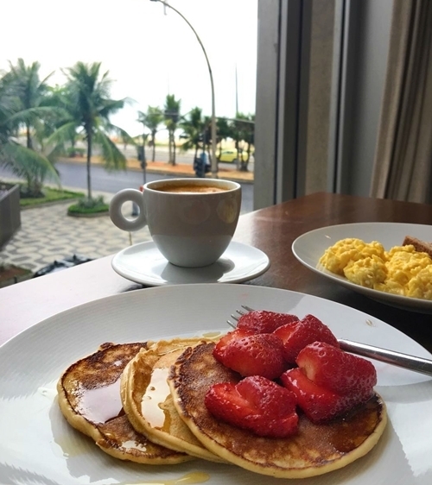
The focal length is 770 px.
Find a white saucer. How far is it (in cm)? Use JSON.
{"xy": [170, 273], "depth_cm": 59.4}
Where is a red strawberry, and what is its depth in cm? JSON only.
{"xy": [254, 406], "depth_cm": 39.9}
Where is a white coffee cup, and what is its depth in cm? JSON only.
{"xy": [184, 217], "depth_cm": 59.7}
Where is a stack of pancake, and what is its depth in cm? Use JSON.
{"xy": [181, 423], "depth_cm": 40.8}
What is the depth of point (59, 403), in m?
0.408
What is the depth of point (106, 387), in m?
0.433
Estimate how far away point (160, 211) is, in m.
0.603
